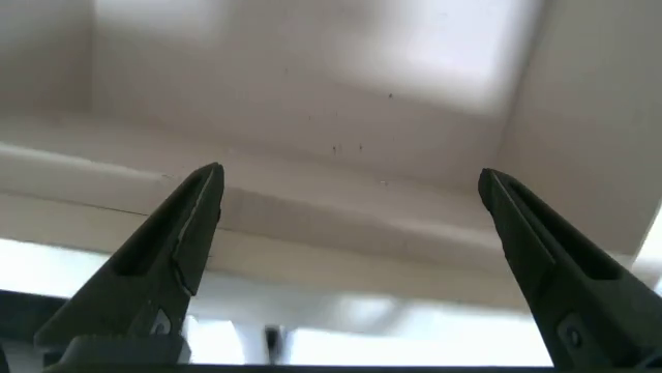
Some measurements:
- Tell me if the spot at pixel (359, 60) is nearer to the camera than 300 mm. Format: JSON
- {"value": true}
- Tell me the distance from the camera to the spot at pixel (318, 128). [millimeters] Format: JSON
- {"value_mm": 262}
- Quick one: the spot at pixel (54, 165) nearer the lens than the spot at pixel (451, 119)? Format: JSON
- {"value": true}
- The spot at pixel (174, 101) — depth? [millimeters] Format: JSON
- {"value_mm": 253}
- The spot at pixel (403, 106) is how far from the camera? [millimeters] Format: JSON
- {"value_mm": 261}
